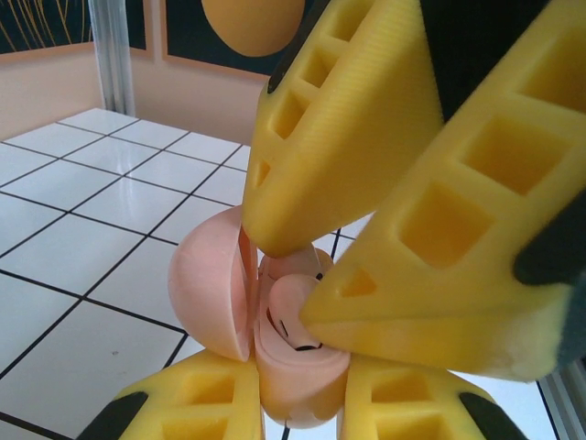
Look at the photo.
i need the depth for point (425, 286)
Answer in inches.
roughly 1.9 in
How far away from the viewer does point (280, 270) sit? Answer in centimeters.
roughly 9.0 cm
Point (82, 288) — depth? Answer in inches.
roughly 12.7 in
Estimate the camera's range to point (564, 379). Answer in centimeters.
roughly 32.9 cm
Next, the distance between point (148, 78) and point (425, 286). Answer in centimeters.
roughly 75.9 cm
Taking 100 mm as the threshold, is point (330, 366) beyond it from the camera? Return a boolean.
false
